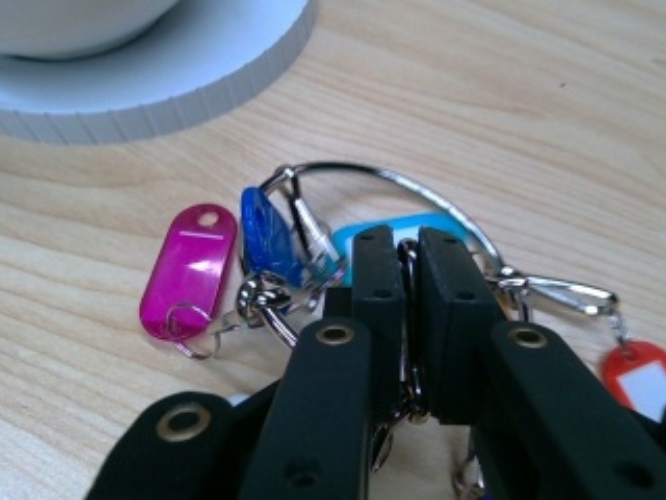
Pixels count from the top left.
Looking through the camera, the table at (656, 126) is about 7 inches away.
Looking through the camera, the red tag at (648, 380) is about 5 inches away.
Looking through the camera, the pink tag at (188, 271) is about 5 inches away.
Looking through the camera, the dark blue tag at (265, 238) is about 5 inches away.
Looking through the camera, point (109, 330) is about 5 inches away.
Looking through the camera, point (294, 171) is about 6 inches away.
